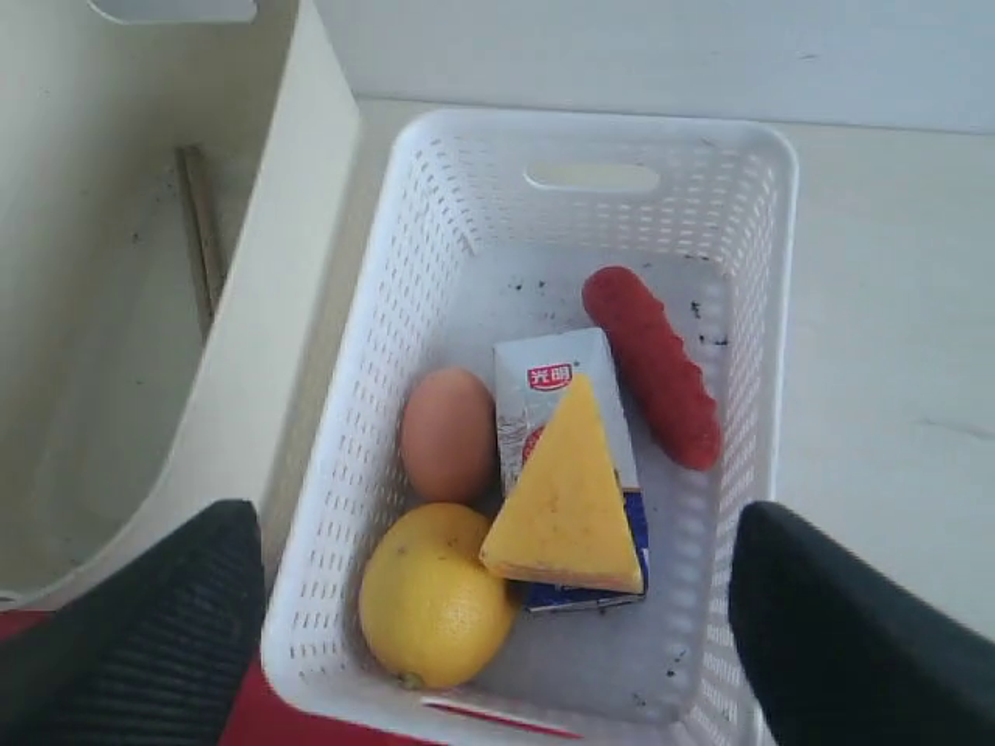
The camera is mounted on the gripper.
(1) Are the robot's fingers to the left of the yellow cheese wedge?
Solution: Yes
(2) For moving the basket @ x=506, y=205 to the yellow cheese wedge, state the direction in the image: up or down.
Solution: down
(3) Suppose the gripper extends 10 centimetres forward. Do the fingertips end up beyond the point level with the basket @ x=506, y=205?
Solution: No
